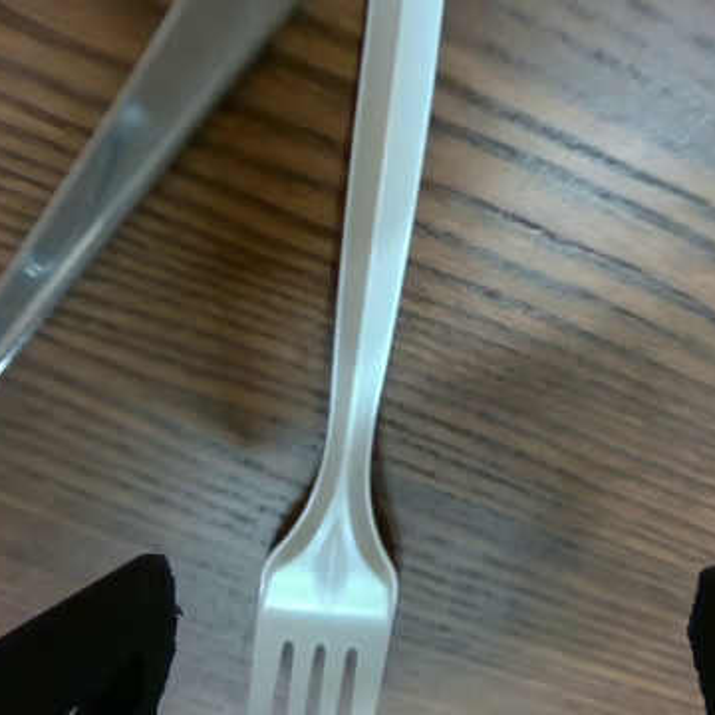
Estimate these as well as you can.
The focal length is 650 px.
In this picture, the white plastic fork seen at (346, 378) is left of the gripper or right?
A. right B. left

B

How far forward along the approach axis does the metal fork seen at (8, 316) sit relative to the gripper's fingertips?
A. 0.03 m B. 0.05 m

A

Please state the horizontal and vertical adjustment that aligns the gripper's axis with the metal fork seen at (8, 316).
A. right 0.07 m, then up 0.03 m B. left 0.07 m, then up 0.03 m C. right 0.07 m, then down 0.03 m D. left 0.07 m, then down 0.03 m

B

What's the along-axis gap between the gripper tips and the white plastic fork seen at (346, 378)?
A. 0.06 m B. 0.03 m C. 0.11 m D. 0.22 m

B

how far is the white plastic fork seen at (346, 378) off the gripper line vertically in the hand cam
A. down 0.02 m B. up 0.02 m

B

